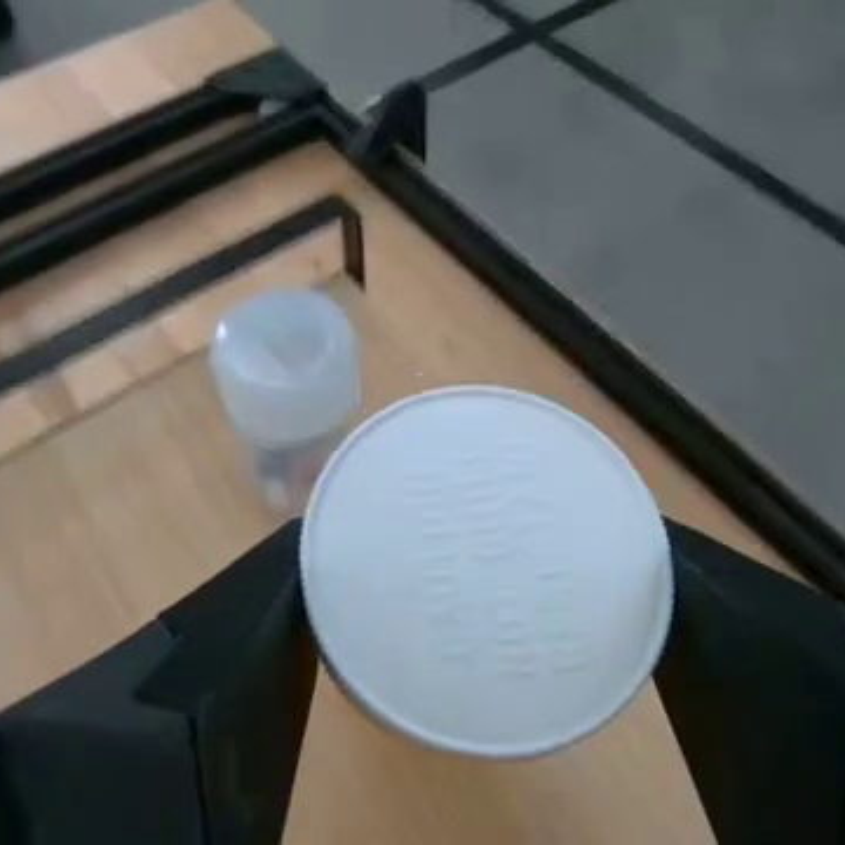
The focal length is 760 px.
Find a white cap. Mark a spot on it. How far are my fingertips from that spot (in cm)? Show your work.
Where the fingertips would meet: at (500, 554), depth ~ 10.9 cm
White cap: at (487, 559), depth ~ 9.0 cm
Ahead = object depth - fingertip depth = 9.0 - 10.9 = -1.9 cm
Right of the fingertips ~ -0.3 cm
Down from the fingertips ~ -0.3 cm
Total distance = sqrt(ahead**2 + right**2 + down**2) = sqrt((-1.9)**2 + (-0.3)**2 + (-0.3)**2) = 1.9 cm
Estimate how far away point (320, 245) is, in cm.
46.9
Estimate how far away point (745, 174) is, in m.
1.552
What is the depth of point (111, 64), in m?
0.551
